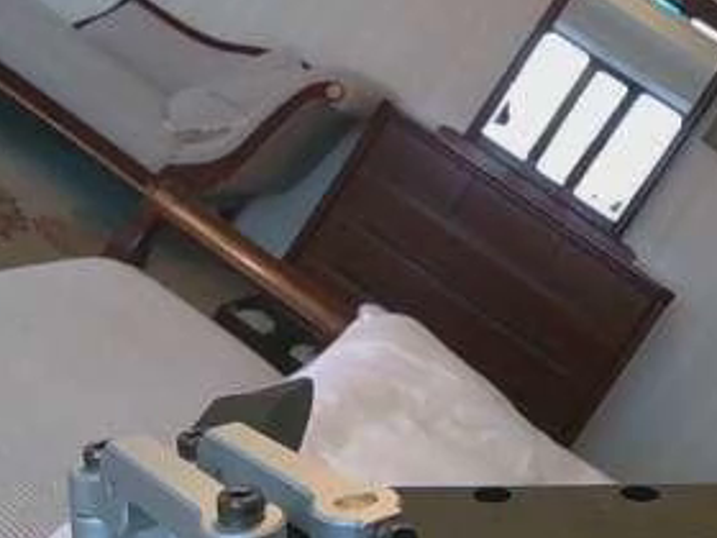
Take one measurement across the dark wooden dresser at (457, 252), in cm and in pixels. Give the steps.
True size: about 112.4 cm
Edge pixels: (341, 176), (623, 362)
Size in pixels = sqrt((623 - 341)^2 + (362 - 176)^2) = 338 px
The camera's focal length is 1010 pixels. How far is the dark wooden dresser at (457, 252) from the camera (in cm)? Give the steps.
Distance = focal length * true size / size in pixels = 1010 * 112.4 / 338 = 335.9 cm
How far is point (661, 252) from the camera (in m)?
3.77
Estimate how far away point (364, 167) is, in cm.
341.2
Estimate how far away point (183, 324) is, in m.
1.74
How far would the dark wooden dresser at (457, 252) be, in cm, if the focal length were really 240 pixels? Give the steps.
Distance = focal length * true size / size in pixels = 240 * 112.4 / 338 = 79.8 cm
